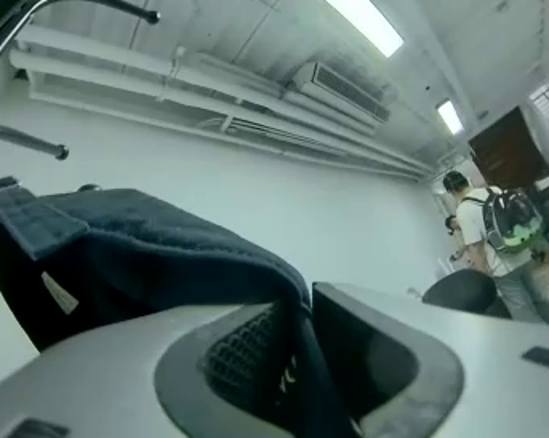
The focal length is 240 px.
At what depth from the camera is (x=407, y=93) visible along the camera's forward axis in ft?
7.346

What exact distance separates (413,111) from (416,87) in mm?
494

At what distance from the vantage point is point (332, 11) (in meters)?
1.114

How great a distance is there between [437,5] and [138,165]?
2636mm

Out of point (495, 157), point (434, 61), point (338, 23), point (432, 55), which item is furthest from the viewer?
point (495, 157)

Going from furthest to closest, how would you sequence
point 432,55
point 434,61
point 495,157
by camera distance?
1. point 495,157
2. point 434,61
3. point 432,55

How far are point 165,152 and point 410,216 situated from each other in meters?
3.414

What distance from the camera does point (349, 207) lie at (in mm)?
2507

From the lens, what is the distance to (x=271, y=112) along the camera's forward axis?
1750mm

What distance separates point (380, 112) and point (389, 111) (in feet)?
1.592

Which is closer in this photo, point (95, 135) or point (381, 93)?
point (95, 135)

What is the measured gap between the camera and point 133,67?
118.3cm

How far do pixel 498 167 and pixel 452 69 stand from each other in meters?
3.274

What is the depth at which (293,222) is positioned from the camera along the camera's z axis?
1935 millimetres

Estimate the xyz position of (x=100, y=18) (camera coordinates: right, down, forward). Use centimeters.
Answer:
(-111.4, -112.9, 98.1)

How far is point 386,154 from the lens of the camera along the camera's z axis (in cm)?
305.0

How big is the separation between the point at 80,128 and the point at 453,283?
1957 millimetres

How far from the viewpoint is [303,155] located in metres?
2.326

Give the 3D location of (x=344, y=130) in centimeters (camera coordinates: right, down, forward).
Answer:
(70.6, -87.7, 222.9)

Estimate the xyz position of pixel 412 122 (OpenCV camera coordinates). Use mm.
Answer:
(1986, -1331, 2937)

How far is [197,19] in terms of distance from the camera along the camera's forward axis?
3.871 feet

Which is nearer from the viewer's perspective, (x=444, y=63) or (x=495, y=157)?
(x=444, y=63)

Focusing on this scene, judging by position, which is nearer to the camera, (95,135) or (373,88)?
(95,135)
